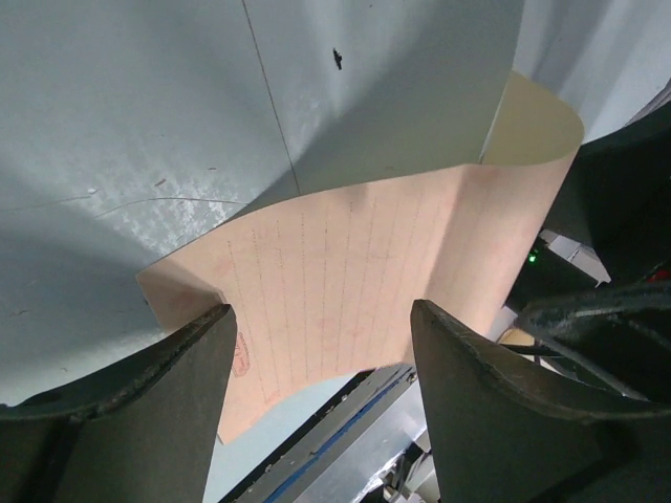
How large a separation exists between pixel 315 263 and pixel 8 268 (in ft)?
0.306

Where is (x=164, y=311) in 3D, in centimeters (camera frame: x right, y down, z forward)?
(-4.9, 1.7, 12.8)

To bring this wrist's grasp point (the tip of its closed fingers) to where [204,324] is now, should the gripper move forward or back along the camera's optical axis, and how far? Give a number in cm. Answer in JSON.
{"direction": "back", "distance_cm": 2.7}

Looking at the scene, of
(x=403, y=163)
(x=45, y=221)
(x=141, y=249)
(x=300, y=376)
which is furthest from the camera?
(x=300, y=376)

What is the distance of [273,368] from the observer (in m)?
0.194

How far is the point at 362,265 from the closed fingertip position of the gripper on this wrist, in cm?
3.1

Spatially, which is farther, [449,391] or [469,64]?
[469,64]

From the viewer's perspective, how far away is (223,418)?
0.196 metres

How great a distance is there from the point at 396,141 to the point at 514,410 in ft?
0.365

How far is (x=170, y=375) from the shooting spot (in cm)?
9.1

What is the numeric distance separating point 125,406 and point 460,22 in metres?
0.143

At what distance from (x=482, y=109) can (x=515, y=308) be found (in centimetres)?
24.8

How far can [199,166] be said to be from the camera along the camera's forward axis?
0.347 feet

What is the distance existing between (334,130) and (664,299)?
11.7 cm

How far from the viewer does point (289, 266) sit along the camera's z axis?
0.154 meters

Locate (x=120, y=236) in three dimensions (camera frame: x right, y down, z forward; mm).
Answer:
(-49, -3, 102)

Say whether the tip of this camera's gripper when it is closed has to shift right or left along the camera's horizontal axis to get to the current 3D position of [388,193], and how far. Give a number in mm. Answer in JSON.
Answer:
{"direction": "right", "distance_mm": 24}

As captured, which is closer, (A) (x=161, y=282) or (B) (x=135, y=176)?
(B) (x=135, y=176)

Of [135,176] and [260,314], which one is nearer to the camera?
[135,176]

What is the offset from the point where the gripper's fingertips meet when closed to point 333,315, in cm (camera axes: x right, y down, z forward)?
(0.5, 0.7, 3.7)

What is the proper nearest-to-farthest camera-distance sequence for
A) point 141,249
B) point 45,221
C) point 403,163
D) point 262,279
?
point 45,221, point 141,249, point 262,279, point 403,163

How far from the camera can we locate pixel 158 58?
84 millimetres

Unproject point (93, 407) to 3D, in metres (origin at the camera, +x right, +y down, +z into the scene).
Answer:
(-0.035, 0.023, 0.065)

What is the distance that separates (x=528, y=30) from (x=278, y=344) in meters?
0.161

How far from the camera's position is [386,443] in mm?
557

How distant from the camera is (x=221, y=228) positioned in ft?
0.406

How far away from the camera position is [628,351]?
0.524 ft
